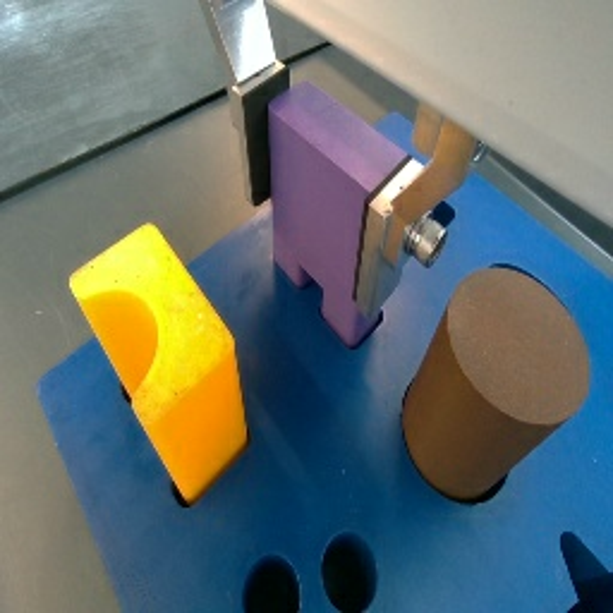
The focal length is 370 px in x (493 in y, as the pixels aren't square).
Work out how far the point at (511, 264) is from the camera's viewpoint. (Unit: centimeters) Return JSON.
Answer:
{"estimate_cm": 18.8}
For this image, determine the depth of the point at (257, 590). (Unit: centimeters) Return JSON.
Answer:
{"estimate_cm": 12.9}
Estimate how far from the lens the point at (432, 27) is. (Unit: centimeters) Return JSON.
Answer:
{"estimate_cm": 7.2}
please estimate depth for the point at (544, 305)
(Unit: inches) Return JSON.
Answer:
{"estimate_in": 4.5}
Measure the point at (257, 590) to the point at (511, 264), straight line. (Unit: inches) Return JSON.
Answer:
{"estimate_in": 6.4}
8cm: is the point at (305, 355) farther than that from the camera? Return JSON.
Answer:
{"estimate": true}
